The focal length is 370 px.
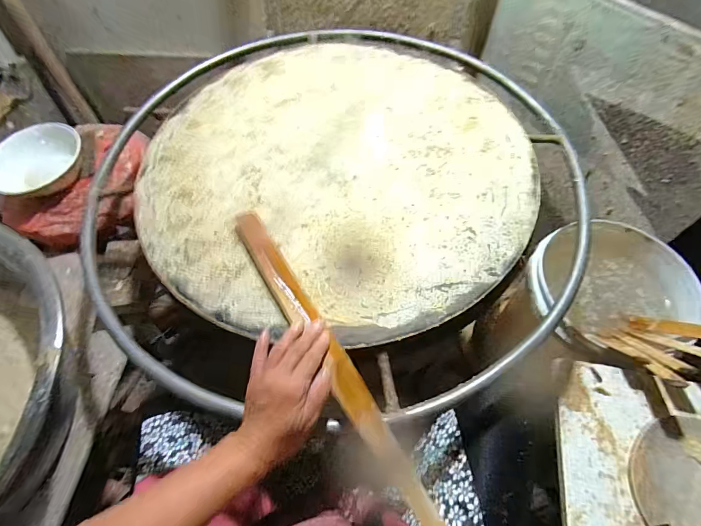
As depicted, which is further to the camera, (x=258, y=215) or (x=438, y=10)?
(x=438, y=10)

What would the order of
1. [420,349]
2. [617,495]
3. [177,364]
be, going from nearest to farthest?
[617,495], [420,349], [177,364]

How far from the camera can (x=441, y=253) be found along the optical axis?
0.52 m

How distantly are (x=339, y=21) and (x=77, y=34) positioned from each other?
0.72m

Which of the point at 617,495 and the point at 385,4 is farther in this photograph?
the point at 385,4

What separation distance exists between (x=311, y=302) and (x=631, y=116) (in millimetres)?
752

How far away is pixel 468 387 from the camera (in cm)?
45.3

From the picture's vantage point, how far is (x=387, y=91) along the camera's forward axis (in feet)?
2.27

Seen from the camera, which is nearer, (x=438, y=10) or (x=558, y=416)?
(x=558, y=416)

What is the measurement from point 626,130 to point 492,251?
51.1 cm

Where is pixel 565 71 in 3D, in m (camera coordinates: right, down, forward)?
(0.462, -0.411, 0.798)

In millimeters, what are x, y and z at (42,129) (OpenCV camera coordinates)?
(-666, -288, 806)

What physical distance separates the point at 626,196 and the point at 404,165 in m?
0.56

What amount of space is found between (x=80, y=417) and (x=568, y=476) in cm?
77.5

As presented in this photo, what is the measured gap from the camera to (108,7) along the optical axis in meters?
0.93

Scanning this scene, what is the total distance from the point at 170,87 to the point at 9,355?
1.864ft

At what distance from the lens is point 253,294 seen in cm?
49.7

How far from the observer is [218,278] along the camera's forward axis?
0.51 metres

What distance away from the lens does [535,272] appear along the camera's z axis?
714 mm

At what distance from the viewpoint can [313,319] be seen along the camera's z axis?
0.47 meters

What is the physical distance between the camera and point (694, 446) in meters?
0.54

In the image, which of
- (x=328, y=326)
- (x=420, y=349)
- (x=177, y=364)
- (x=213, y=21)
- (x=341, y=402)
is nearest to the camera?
(x=341, y=402)

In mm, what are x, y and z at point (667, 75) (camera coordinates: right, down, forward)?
(557, -329, 656)
